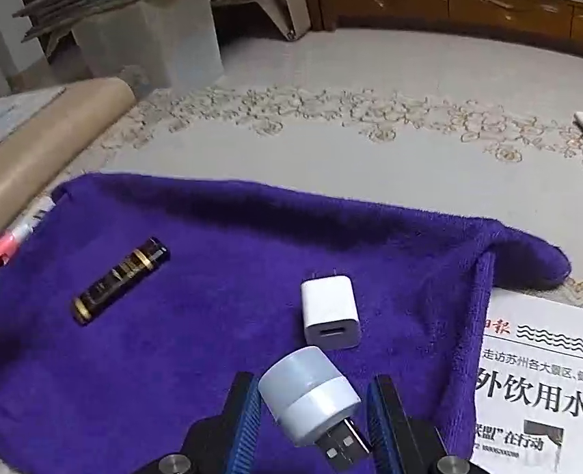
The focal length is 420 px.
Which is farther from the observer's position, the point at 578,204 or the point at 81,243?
the point at 81,243

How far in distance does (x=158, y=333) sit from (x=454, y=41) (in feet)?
6.021

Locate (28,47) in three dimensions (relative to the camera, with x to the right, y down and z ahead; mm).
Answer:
(-2246, -1672, 2827)

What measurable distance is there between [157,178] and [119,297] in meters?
0.094

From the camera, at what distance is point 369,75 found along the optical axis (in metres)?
1.442

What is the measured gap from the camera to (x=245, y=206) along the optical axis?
0.278 meters

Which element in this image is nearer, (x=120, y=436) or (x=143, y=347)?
(x=120, y=436)

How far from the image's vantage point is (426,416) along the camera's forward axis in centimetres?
17.3

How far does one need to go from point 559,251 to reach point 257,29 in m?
2.185

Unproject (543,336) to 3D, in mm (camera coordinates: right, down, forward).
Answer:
(139, 52, 197)

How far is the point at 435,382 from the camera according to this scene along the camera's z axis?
182 millimetres

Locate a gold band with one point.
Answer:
[143,260]

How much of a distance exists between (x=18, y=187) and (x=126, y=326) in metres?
0.278

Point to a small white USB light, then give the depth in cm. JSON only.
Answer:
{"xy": [309, 402], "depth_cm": 10.1}

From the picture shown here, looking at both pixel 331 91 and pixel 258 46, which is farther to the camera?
pixel 258 46

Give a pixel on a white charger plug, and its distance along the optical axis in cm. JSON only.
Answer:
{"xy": [331, 311], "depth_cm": 20.0}

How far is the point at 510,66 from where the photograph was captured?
139.0 cm

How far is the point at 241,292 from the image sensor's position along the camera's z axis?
0.252m

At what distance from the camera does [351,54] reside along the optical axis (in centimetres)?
163.1

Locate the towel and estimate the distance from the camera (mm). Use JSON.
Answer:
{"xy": [203, 361], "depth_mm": 221}

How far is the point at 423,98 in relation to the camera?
1.322ft
